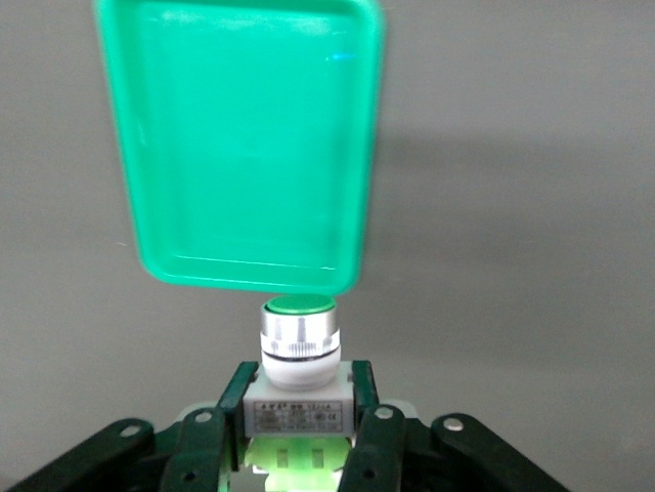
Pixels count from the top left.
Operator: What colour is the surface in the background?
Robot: The background surface is grey.
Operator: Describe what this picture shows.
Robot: A black gripper holds a pale block with a silver-ringed green button on top, close to a green plastic tray on a plain grey surface.
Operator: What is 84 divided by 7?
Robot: It is 12.
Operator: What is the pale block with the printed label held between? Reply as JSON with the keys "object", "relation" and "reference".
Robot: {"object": "pale block with printed label", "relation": "between", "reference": "black gripper fingers"}
Operator: Of the spot at pixel <472, 77> and the spot at pixel <429, 440>, which one is farther from the camera?
Robot: The spot at pixel <472, 77> is the more distant one.
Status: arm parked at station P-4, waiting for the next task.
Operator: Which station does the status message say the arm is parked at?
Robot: The arm is parked at station P-4.
Operator: The spot at pixel <334, 75> closer than the spot at pixel <280, 304>?
Robot: no
